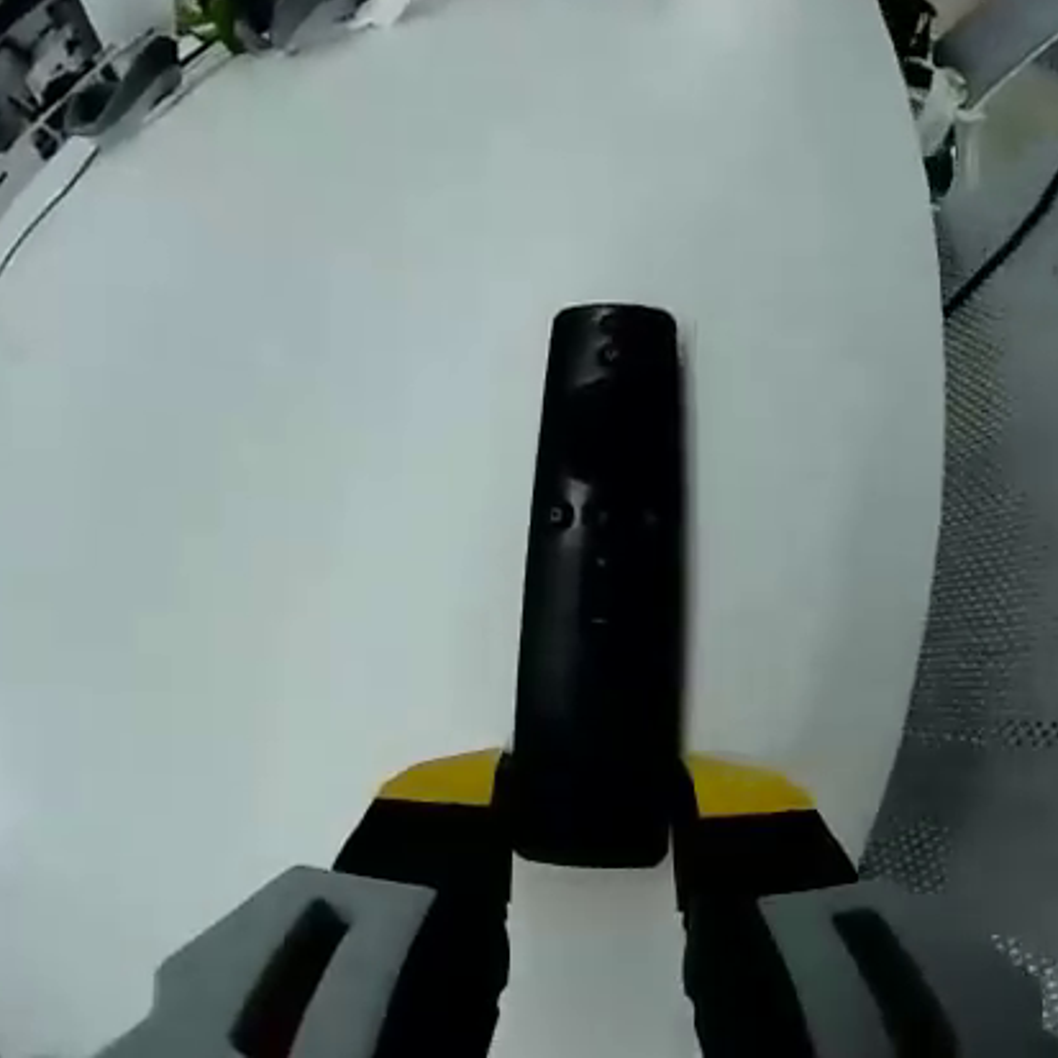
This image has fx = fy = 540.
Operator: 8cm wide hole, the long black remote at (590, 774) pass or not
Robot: Yes
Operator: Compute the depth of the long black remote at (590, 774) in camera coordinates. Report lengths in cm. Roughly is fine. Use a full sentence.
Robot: As far as I can tell, the long black remote at (590, 774) is 10cm from the camera.
